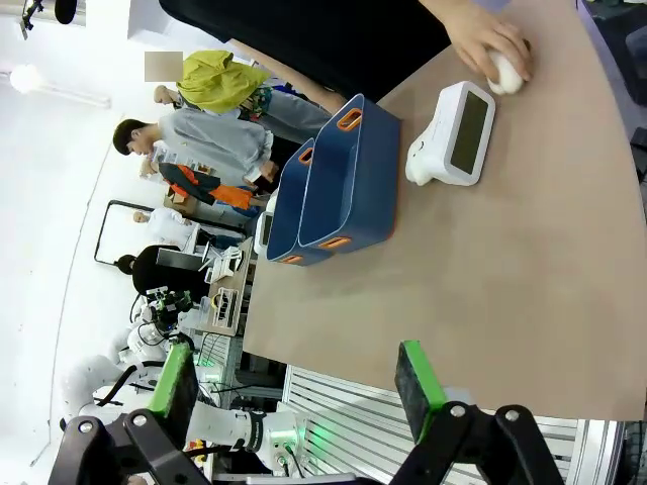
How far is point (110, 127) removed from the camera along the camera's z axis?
4677 millimetres

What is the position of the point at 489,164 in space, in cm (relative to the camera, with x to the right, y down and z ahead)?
(22.3, -11.5, 45.1)

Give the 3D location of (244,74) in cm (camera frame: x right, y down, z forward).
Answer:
(-49.2, -107.7, 204.0)

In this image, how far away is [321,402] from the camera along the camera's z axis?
964 mm

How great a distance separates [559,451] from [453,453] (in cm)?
45.8

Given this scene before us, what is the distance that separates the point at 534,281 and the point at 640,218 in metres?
0.138

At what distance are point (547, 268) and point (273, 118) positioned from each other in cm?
238.7

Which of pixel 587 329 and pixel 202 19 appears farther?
pixel 202 19

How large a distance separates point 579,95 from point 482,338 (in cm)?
31.6

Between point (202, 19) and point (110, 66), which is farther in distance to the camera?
point (110, 66)

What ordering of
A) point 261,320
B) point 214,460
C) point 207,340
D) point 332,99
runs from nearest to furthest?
point 332,99, point 261,320, point 214,460, point 207,340

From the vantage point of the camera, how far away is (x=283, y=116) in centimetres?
244.8

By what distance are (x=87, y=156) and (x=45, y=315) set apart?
2.345 meters

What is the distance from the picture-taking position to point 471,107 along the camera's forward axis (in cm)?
43.6

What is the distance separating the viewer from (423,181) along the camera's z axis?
519mm

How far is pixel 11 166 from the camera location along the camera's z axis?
12.146ft

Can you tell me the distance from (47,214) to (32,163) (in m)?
0.815

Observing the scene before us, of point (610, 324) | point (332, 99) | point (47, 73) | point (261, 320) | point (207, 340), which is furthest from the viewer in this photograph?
point (47, 73)

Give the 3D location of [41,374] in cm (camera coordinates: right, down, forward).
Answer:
(-372.8, 165.2, 360.1)

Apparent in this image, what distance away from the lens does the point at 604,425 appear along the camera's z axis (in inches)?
12.84

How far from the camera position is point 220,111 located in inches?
84.43

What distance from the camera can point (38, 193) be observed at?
12.979 feet

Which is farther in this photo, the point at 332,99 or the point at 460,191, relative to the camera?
the point at 332,99
